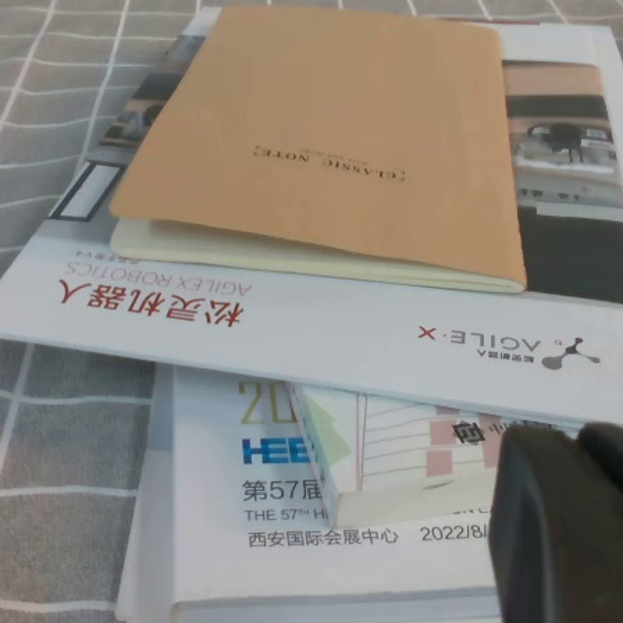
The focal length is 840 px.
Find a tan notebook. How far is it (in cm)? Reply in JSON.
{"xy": [331, 134], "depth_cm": 34.5}
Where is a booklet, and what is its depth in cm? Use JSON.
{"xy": [260, 523], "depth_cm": 24.3}
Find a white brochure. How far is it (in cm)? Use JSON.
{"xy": [360, 341], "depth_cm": 27.2}
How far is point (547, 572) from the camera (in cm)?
7.4
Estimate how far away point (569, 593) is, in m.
0.069
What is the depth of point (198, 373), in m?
0.291
